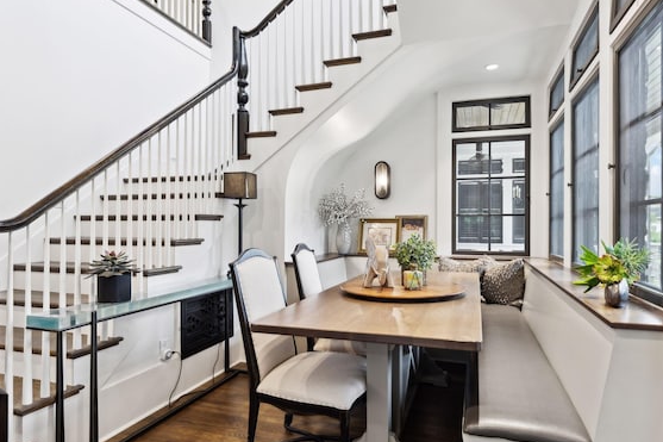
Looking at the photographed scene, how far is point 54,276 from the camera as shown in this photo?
284 cm

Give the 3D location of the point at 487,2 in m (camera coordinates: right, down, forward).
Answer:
(1.13, -1.58, 2.88)

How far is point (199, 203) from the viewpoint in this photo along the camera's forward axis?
10.5 ft

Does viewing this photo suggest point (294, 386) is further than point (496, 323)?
No

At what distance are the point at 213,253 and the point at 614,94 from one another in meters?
2.90

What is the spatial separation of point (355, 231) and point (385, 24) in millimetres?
2244

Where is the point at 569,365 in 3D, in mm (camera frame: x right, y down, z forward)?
(1063, 643, 1759)

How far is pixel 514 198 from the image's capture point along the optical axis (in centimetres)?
441

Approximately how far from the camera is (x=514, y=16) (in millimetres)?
2960

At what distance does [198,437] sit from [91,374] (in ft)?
2.34

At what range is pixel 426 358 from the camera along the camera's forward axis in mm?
3328

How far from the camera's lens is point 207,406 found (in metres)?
2.73

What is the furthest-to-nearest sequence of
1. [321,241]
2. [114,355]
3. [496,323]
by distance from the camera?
1. [321,241]
2. [496,323]
3. [114,355]

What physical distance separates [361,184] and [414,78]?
58.0 inches

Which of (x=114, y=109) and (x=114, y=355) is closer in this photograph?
(x=114, y=355)

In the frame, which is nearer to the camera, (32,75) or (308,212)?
(32,75)

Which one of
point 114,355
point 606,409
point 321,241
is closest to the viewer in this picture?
point 606,409

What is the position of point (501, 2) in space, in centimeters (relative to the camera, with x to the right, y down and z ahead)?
(123, -157, 287)

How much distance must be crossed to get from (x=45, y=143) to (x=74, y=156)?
0.26 metres

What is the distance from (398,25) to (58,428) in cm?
352

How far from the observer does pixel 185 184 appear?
2999 millimetres

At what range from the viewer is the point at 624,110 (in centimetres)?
202

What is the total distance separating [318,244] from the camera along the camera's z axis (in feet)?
14.4
